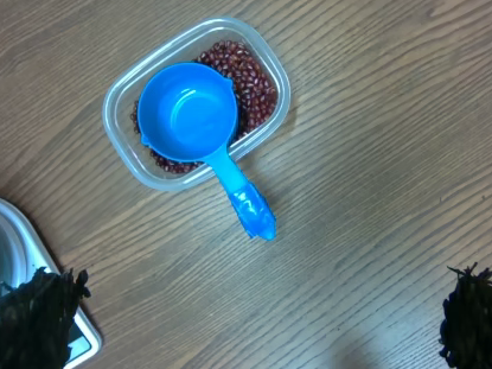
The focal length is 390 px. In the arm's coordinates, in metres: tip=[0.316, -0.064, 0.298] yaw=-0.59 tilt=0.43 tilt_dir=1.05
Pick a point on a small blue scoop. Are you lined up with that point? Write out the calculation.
Small blue scoop: at (189, 103)
Where the gripper would land: (276, 188)
Gap right in the image ~ -0.085 m
Gap up in the image ~ 0.084 m
Image right, in the arm's axes = (cos(yaw), sin(yaw)) = (cos(-0.59), sin(-0.59)) = (0.831, -0.556)
Image up, in the arm's axes = (-sin(yaw), cos(yaw)) = (0.556, 0.831)
Move = gap right * image right + gap up * image up = -0.085 * (0.831, -0.556) + 0.084 * (0.556, 0.831) = (-0.024, 0.117) m
Target = tip + move = (0.316, -0.064) + (-0.024, 0.117) = (0.292, 0.053) m
Distance to move = sqrt((-0.024)**2 + 0.117**2) = 0.119 m
Lined up (within 0.02 m)? 0.119 >= 0.02, so no
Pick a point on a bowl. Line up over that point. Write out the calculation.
Bowl: at (215, 30)
Where the gripper would land: (276, 188)
Gap right in the image ~ -0.055 m
Gap up in the image ~ 0.147 m
Image right, in the arm's axes = (cos(yaw), sin(yaw)) = (cos(-0.59), sin(-0.59)) = (0.831, -0.556)
Image up, in the arm's axes = (-sin(yaw), cos(yaw)) = (0.556, 0.831)
Move = gap right * image right + gap up * image up = -0.055 * (0.831, -0.556) + 0.147 * (0.556, 0.831) = (0.036, 0.153) m
Target = tip + move = (0.316, -0.064) + (0.036, 0.153) = (0.352, 0.089) m
Distance to move = sqrt(0.036**2 + 0.153**2) = 0.157 m
Lined up already (within 0.02 m)? 0.157 >= 0.02, so no
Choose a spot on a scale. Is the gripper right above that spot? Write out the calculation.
Scale: at (30, 255)
Where the gripper would land: (276, 188)
Gap right in the image ~ -0.255 m
Gap up in the image ~ -0.071 m
Image right, in the arm's axes = (cos(yaw), sin(yaw)) = (cos(-0.59), sin(-0.59)) = (0.831, -0.556)
Image up, in the arm's axes = (-sin(yaw), cos(yaw)) = (0.556, 0.831)
Move = gap right * image right + gap up * image up = -0.255 * (0.831, -0.556) + (-0.071) * (0.556, 0.831) = (-0.251, 0.083) m
Target = tip + move = (0.316, -0.064) + (-0.251, 0.083) = (0.065, 0.019) m
Distance to move = sqrt((-0.251)**2 + 0.083**2) = 0.264 m
Lined up (within 0.02 m)? 0.264 >= 0.02, so no
